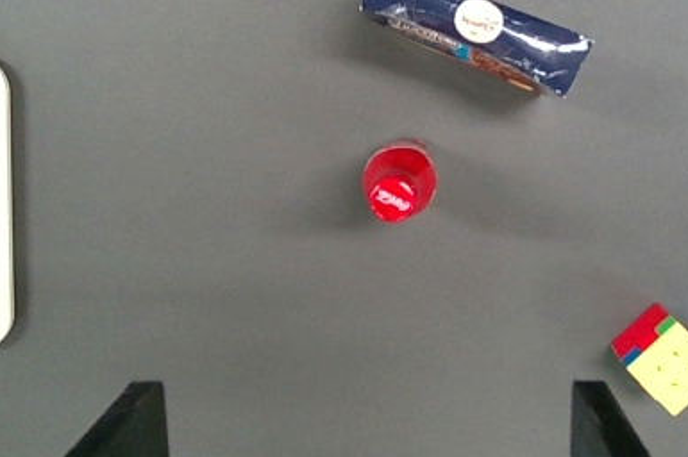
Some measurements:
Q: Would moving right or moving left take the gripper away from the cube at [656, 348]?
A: left
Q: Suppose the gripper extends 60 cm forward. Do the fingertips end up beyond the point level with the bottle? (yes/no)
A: Yes.
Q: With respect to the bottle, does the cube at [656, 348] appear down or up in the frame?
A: down
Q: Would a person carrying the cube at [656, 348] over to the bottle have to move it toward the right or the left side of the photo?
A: left
